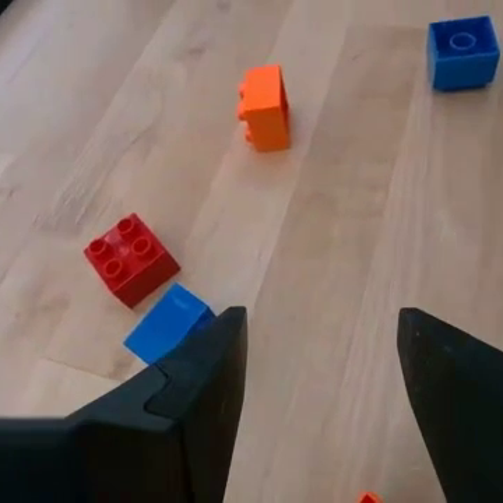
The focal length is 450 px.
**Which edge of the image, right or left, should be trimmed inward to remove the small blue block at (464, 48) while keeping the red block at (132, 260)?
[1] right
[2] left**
1

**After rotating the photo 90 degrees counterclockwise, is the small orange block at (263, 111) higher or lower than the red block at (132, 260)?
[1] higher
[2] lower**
1

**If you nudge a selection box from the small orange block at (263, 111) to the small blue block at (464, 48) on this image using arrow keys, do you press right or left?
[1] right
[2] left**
1

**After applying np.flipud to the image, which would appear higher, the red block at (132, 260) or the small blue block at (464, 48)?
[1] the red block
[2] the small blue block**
1

